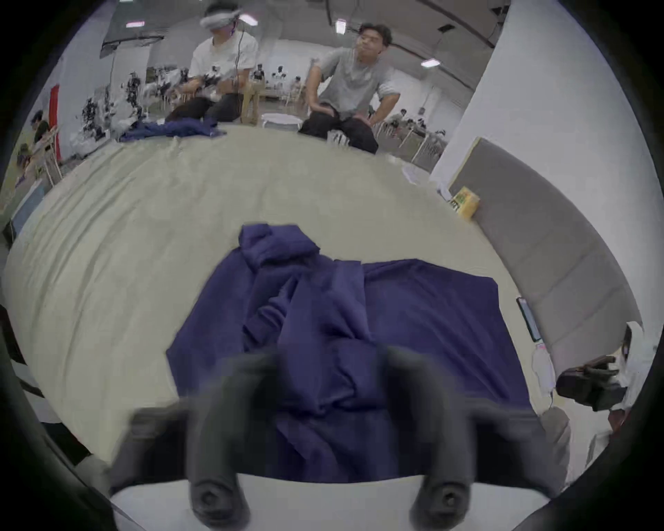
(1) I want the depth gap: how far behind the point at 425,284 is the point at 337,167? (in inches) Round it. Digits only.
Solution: 10
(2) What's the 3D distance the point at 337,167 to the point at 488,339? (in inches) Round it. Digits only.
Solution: 25
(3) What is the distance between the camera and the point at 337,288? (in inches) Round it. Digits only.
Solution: 10
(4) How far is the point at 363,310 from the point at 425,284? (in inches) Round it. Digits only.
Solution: 7
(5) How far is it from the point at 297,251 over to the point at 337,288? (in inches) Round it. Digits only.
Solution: 3
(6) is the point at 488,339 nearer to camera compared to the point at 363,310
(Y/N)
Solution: N
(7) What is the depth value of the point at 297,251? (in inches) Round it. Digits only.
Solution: 10
